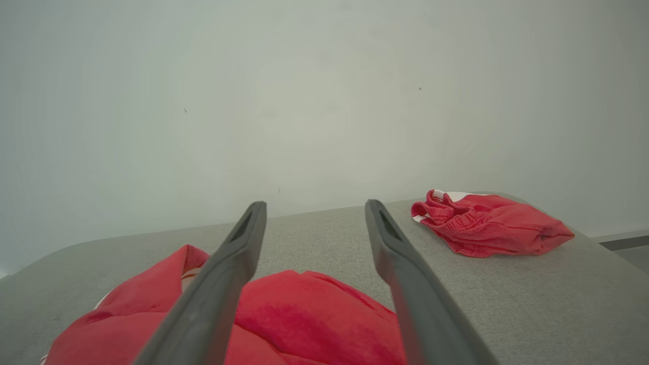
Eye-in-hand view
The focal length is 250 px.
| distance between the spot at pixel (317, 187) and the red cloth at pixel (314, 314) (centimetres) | 46.3 |
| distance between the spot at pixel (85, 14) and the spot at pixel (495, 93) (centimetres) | 97.0 |
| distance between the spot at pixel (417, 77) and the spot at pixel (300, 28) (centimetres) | 28.0 |
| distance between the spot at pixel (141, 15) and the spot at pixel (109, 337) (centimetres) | 67.8 |
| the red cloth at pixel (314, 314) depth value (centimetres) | 23.1 |
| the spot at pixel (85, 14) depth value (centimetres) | 53.8 |
